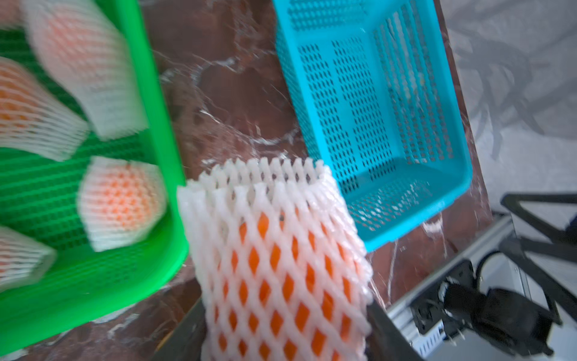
Q1. At what distance from the camera does point x=269, y=92 appear, in cm?
A1. 33.0 centimeters.

Q2. point x=383, y=290 further than 50 centimeters from cam
Answer yes or no.
A2. no

Q3. Compare the depth of point x=154, y=71 and point x=190, y=41. Which is farther?
A3. Point x=190, y=41 lies farther out.

Q4. please estimate depth for point x=159, y=130
(Unit: cm)
A4. The camera is 18.7 centimeters from point x=159, y=130.

